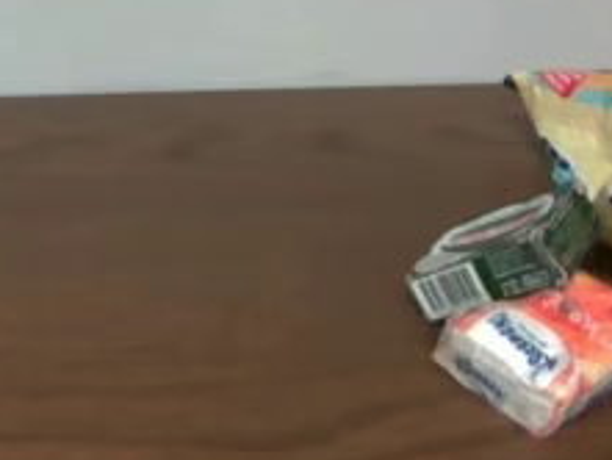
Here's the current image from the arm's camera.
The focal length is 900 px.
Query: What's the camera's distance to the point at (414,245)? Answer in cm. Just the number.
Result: 46.0
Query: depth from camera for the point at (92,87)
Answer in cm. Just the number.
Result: 59.9
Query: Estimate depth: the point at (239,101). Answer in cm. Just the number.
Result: 60.2
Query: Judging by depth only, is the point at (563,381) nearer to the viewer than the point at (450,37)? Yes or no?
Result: Yes.
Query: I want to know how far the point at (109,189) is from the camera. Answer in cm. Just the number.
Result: 49.2
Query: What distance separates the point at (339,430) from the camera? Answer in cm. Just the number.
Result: 34.5
